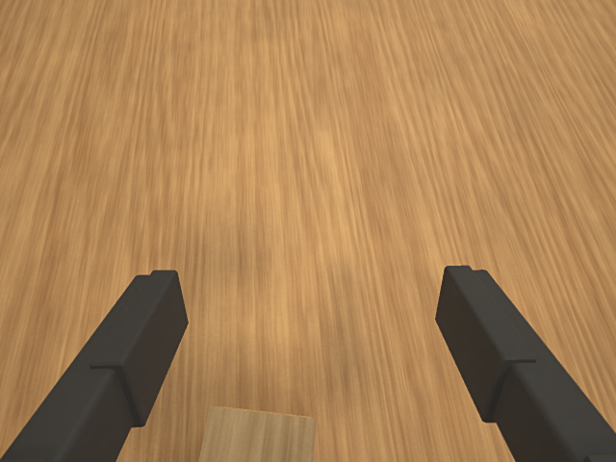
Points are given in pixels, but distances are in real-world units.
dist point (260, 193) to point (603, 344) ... 0.235 meters
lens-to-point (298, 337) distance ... 0.212 meters
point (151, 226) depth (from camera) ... 0.236 meters
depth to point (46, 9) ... 0.321 meters
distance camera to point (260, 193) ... 0.252 meters
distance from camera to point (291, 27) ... 0.330 meters
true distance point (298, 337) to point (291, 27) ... 0.273 meters
